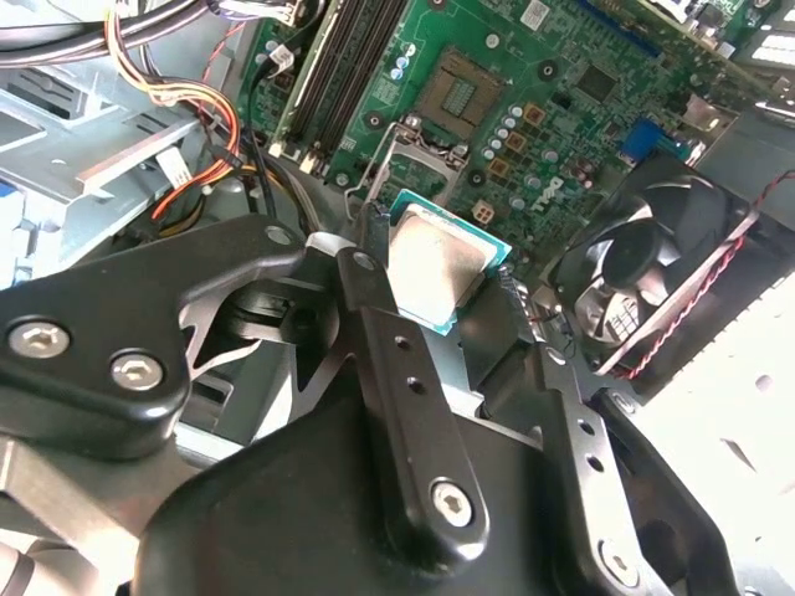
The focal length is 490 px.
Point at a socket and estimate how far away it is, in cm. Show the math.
Location: (463, 92)
Edges: (442, 126), (477, 65)
Size in the image = sqrt((477 - 442)^2 + (126 - 65)^2) = 70 px
Real size ≈ 4.0 cm
Depth = focal length * real size / size in the image = 490 * 4.0 / 70 = 28.0 cm
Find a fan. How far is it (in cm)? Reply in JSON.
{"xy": [646, 267], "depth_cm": 22.4}
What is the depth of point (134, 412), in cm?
6.0
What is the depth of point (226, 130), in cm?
29.6
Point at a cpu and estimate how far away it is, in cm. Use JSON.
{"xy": [437, 265], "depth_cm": 14.9}
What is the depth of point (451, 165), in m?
0.314
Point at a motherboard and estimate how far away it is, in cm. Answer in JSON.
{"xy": [547, 87], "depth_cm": 29.2}
